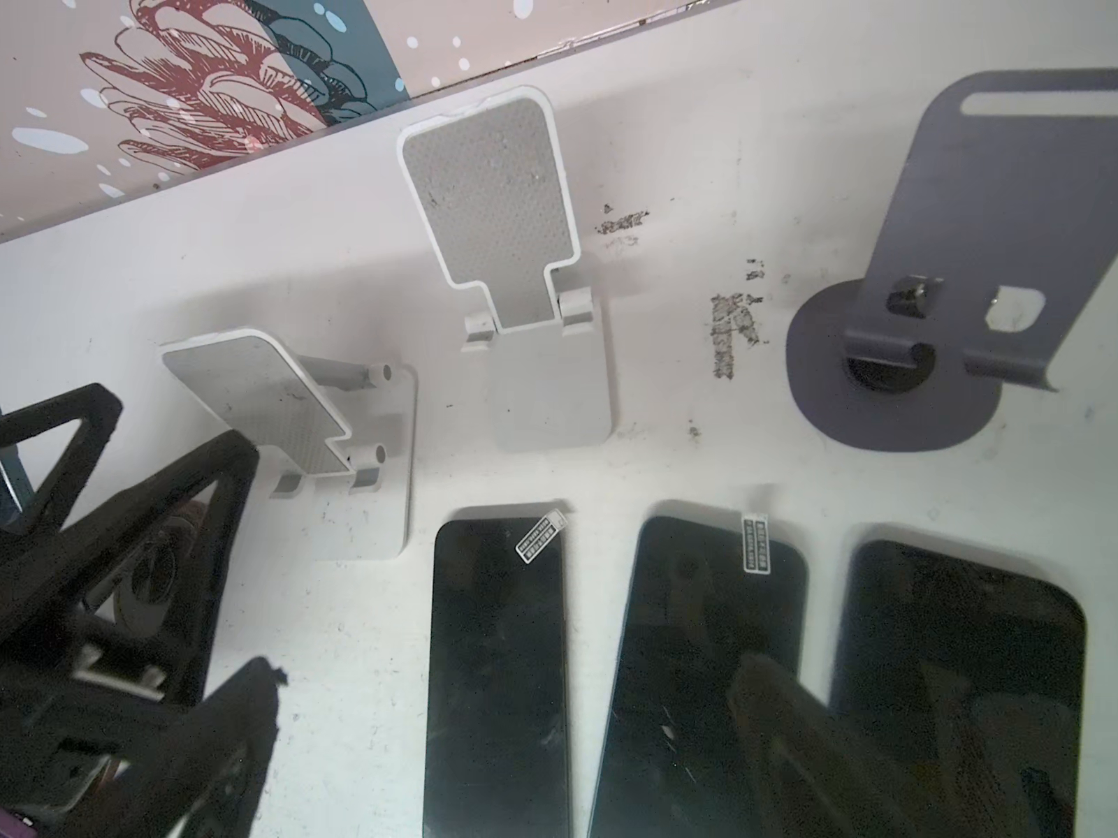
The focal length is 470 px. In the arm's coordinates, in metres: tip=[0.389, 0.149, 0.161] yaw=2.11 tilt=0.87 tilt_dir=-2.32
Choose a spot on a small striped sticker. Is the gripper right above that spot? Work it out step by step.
Small striped sticker: at (540, 540)
Where the gripper would land: (603, 631)
Error right in the picture ≈ -0.027 m
Error up in the picture ≈ 0.041 m
Picture right, in the arm's axes = (cos(yaw), sin(yaw)) = (cos(2.11), sin(2.11)) = (-0.513, 0.858)
Picture up, in the arm's axes = (-sin(yaw), cos(yaw)) = (-0.858, -0.513)
Move = error right × picture right + error up × picture up = -0.027 × (-0.513, 0.858) + 0.041 × (-0.858, -0.513) = (-0.021, -0.044) m
Target = tip + move = (0.389, 0.149) + (-0.021, -0.044) = (0.368, 0.105) m
Distance to move = √((-0.021)² + (-0.044)²) = 0.049 m
Lined up (within 0.02 m)? 0.049 ≥ 0.02, so no
